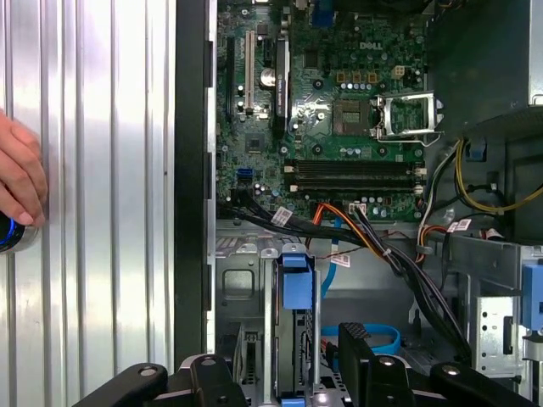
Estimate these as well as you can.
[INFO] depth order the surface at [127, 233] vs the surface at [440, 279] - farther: the surface at [127, 233]
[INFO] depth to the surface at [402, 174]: 383 mm
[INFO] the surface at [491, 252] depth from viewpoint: 279 mm
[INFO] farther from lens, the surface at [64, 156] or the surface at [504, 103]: the surface at [64, 156]
